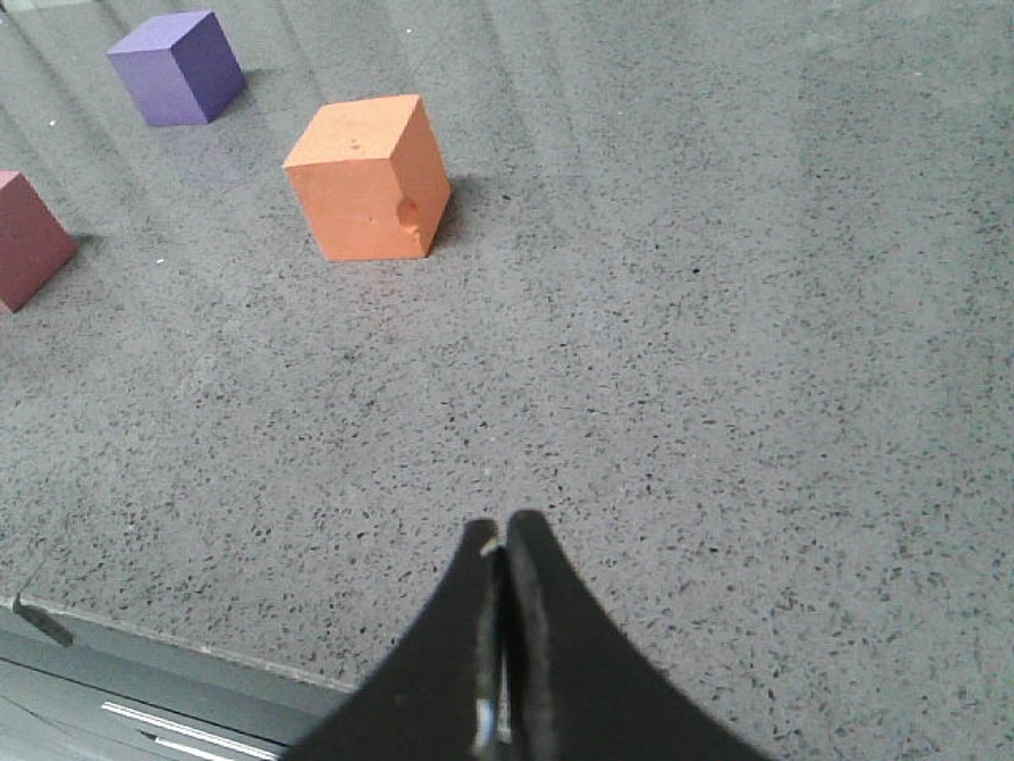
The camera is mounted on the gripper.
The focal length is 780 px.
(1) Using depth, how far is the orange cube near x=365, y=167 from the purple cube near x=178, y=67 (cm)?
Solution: 27.1 cm
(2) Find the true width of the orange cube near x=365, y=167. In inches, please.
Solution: 3.2 in
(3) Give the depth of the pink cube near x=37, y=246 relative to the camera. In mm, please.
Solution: 475 mm
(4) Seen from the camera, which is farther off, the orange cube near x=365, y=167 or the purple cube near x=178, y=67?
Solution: the purple cube
